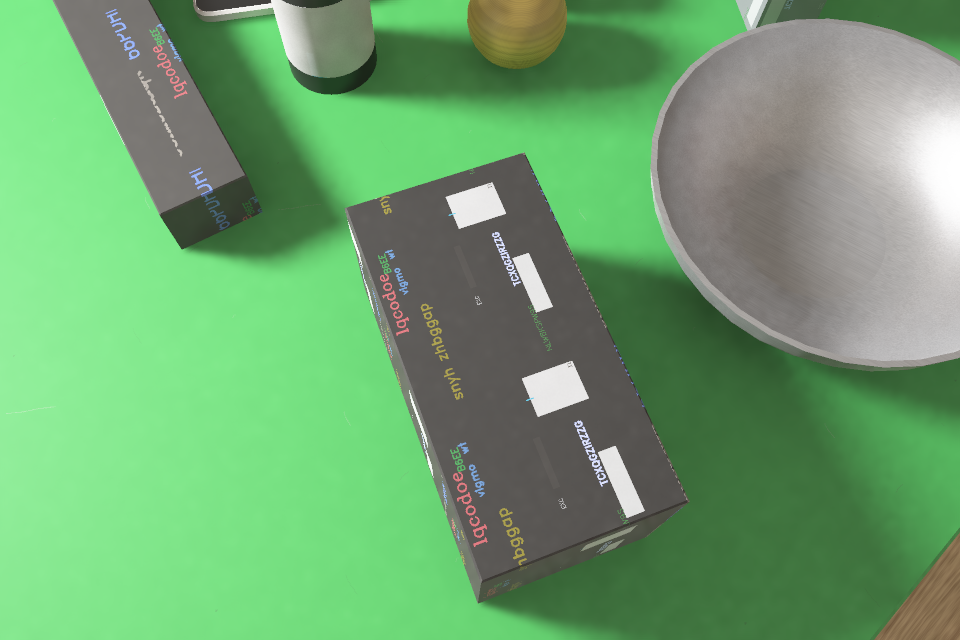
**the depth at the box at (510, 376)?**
33.7 centimeters

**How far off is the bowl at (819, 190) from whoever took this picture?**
46.8 centimeters

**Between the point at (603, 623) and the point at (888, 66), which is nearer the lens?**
The point at (603, 623)

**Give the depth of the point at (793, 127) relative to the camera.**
47.6 centimeters

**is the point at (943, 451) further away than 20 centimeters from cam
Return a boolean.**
True

